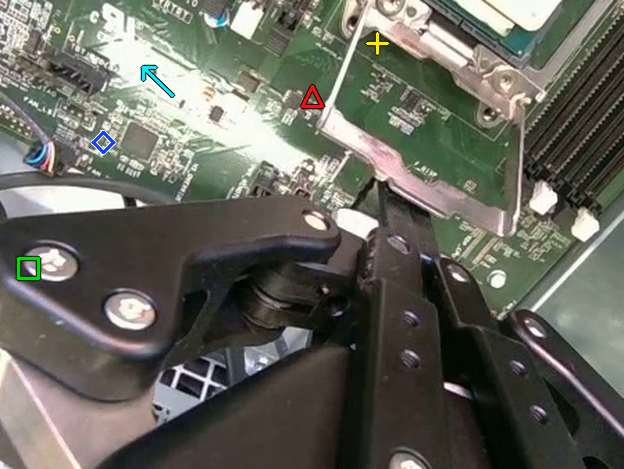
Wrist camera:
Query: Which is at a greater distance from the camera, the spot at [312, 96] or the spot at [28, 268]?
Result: the spot at [312, 96]
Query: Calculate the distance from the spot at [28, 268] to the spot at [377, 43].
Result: 141 millimetres
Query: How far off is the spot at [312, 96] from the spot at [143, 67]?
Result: 57 millimetres
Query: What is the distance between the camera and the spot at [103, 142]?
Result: 202 millimetres
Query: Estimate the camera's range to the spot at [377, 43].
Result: 180 millimetres
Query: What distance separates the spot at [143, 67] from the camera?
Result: 189 millimetres
